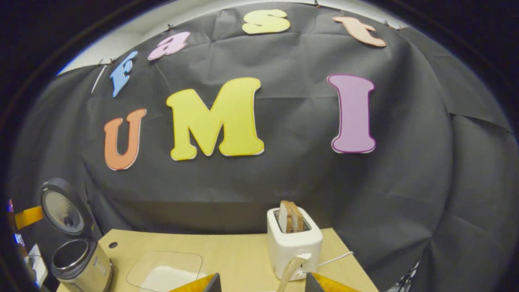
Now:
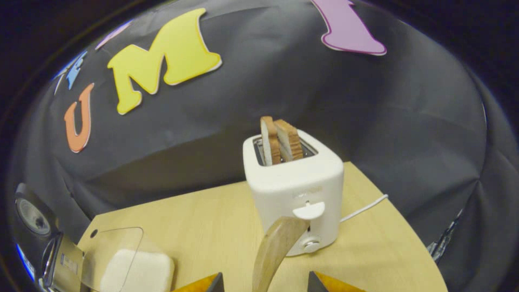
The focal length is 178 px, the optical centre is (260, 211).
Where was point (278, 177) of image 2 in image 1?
[290, 239]
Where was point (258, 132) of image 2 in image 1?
[277, 207]
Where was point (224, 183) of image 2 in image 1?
[241, 232]
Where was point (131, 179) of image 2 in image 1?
[165, 213]
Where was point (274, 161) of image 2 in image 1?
[287, 230]
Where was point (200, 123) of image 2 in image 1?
[238, 190]
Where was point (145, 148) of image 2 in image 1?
[188, 194]
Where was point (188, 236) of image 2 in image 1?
[217, 265]
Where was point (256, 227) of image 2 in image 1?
[265, 265]
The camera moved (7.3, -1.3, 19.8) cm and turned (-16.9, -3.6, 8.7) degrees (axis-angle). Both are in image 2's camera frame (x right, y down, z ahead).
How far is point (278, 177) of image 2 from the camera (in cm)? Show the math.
Match in image 1: (290, 239)
Lens distortion: too large to triangulate
Estimated depth ~ 18.3 cm
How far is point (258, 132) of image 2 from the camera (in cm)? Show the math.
Match in image 1: (277, 207)
Lens distortion: too large to triangulate
Estimated depth ~ 34.1 cm
